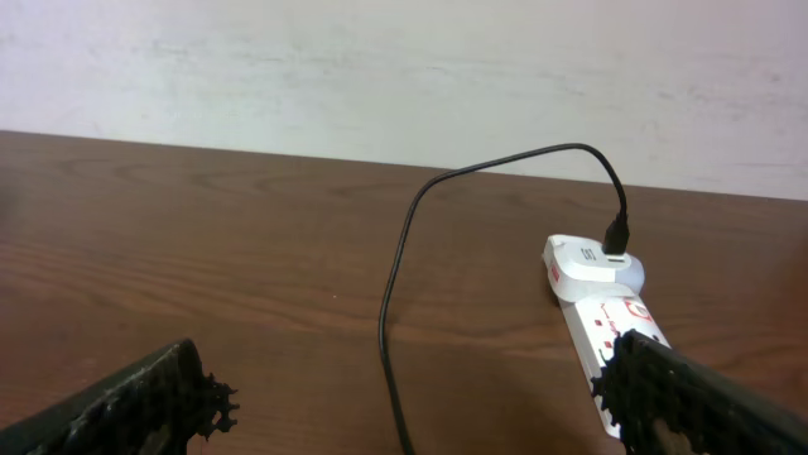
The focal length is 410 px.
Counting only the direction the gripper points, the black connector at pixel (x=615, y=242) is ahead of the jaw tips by 22.7 cm.
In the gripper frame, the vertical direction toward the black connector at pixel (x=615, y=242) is down.
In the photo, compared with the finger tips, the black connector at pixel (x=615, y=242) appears higher.
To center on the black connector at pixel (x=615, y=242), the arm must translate right.
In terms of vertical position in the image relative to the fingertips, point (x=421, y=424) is further down.
